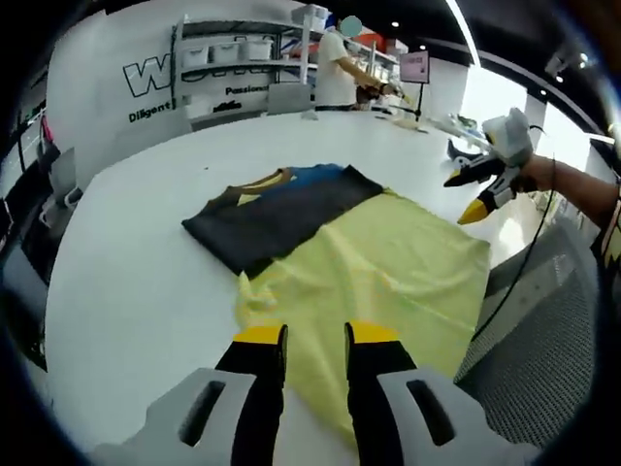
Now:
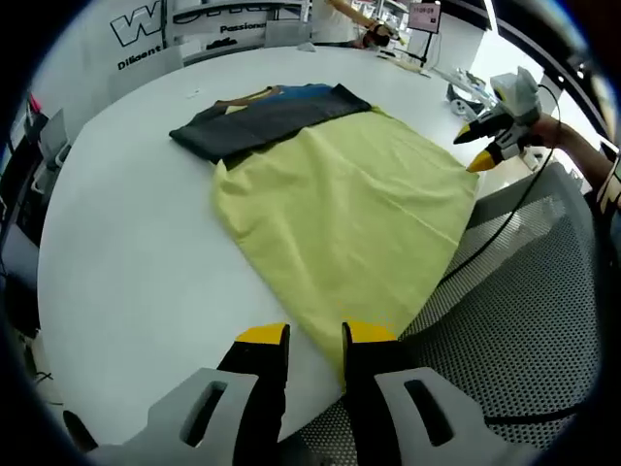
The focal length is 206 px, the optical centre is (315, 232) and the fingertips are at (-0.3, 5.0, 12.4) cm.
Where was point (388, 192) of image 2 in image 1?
[408, 292]
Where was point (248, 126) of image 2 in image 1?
[265, 226]
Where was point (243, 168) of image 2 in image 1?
[266, 281]
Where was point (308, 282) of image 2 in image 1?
[335, 390]
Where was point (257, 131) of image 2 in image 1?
[275, 233]
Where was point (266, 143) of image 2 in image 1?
[286, 250]
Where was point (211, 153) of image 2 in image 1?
[230, 265]
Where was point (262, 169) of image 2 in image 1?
[285, 282]
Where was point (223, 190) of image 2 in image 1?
[249, 308]
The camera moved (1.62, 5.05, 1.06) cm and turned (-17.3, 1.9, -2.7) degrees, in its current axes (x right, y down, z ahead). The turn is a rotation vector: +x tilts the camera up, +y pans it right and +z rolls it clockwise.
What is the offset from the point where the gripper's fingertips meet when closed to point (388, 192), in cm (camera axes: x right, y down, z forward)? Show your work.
Match in image 1: (408, 292)
Lens distortion: too large to triangulate
Depth ≈ 21.6 cm
Right of the camera ≈ 8.1 cm
Down from the camera ≈ -4.4 cm
Offset = (right, down, depth) − fingertips = (8.1, -4.4, 21.6) − (-0.3, 5.0, 12.4) = (8.4, -9.4, 9.2) cm
Between the fingers? no
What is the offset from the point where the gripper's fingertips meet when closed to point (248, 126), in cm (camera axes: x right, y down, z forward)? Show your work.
Match in image 1: (265, 226)
Lens distortion: too large to triangulate
Depth ≈ 24.8 cm
Right of the camera ≈ -9.2 cm
Down from the camera ≈ -14.7 cm
Offset = (right, down, depth) − fingertips = (-9.2, -14.7, 24.8) − (-0.3, 5.0, 12.4) = (-8.9, -19.7, 12.4) cm
Between the fingers? no
